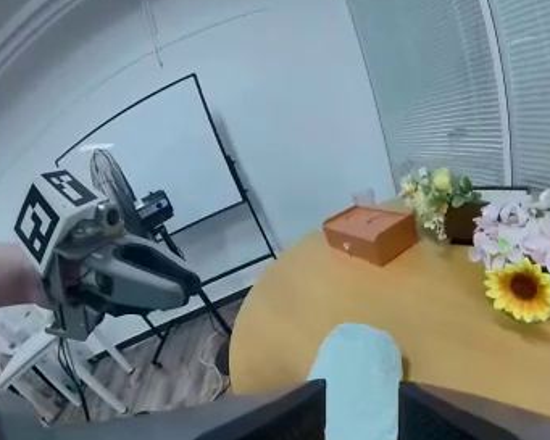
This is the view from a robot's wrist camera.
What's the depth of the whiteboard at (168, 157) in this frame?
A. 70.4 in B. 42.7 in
A. 70.4 in
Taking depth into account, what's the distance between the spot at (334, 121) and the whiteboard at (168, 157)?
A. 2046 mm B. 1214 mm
B. 1214 mm
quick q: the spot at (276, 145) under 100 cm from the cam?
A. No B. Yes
A. No
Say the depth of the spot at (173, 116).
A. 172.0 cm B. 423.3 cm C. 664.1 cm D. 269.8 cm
A. 172.0 cm
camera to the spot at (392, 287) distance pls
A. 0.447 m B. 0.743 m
A. 0.447 m
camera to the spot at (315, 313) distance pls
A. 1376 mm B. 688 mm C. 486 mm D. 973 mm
C. 486 mm
